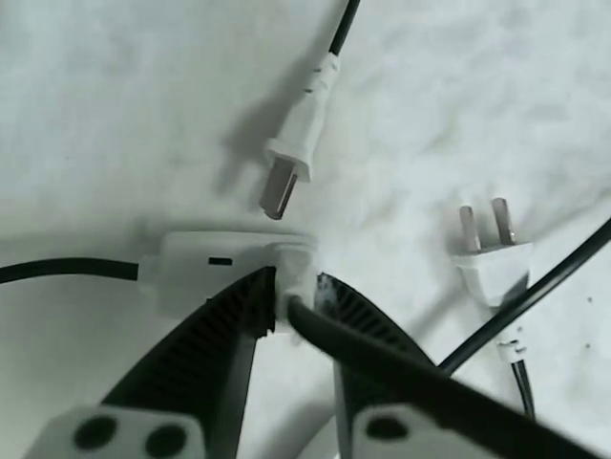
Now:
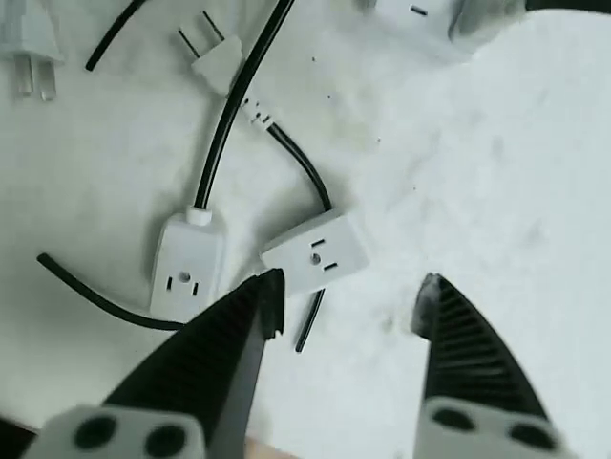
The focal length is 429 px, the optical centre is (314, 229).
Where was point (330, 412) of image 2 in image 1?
out of view
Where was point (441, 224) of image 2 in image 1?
out of view
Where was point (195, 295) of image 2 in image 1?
out of view
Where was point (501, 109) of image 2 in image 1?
out of view
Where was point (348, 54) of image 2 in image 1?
out of view
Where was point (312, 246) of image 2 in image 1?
out of view
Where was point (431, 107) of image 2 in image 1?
out of view
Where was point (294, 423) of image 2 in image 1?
out of view
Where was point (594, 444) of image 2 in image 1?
out of view
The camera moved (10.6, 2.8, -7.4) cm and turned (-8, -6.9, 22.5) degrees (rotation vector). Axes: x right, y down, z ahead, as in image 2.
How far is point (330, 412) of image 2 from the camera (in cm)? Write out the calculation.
In image 1: out of view, so can't triangulate
Depth ~ 23.8 cm
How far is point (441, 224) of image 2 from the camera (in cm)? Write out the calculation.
In image 1: out of view, so can't triangulate
Depth ~ 20.7 cm
